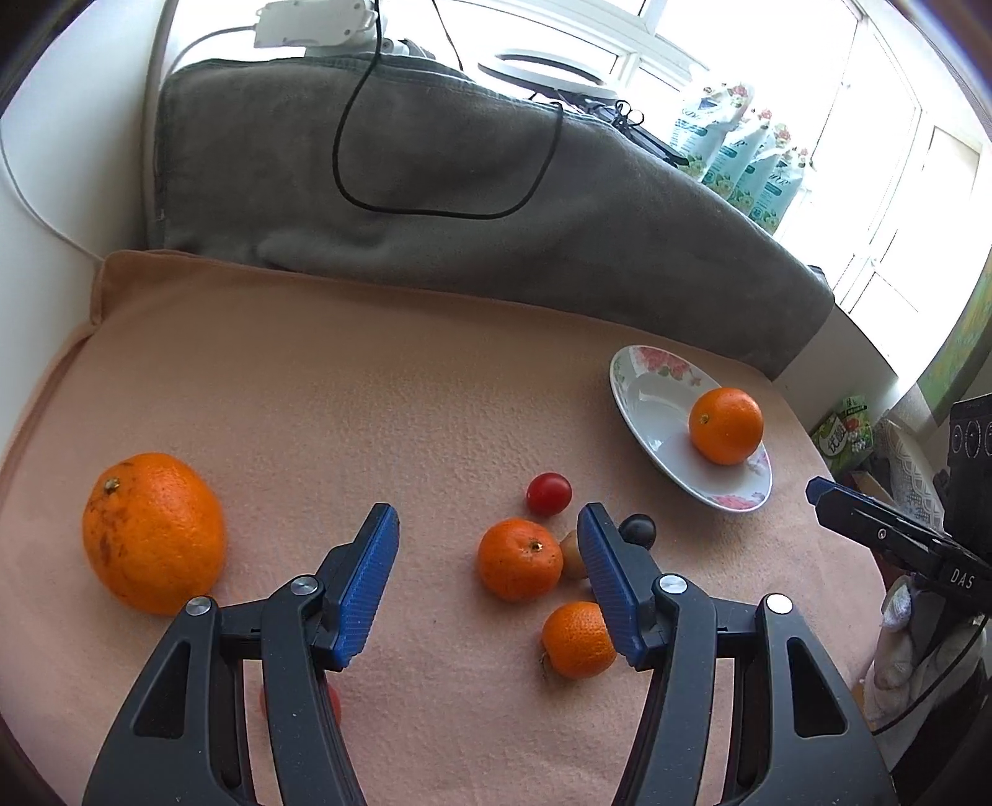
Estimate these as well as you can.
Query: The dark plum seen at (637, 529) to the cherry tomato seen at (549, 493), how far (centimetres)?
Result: 5.9 cm or so.
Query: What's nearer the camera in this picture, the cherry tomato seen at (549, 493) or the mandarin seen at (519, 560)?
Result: the mandarin
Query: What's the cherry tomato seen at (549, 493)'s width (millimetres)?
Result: Approximately 27 mm.
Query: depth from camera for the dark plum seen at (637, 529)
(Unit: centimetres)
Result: About 20.3 cm from the camera.
